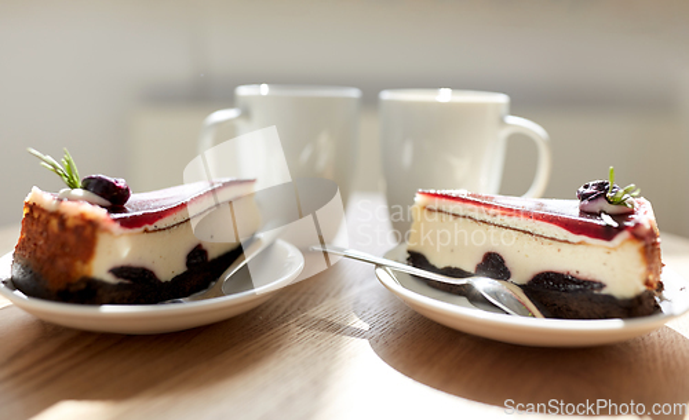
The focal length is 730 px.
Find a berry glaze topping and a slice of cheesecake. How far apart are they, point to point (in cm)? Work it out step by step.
Berry glaze topping: at (557, 212), depth ≈ 33.6 cm
Slice of cheesecake: at (543, 251), depth ≈ 33.4 cm
Difference in the image plane ≈ 1.9 cm
Depth difference = 33.6 - 33.4 = 0.2 cm
Straight-line distance = sqrt(difference in the image plane^2 + depth difference^2) = sqrt(1.9^2 + 0.2^2) = 1.9 cm
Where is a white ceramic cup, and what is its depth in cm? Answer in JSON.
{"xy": [449, 145], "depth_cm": 41.2}
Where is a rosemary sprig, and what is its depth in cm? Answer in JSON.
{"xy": [58, 168], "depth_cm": 32.3}
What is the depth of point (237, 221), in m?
0.38
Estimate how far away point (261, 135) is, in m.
0.41
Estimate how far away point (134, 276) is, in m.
0.32
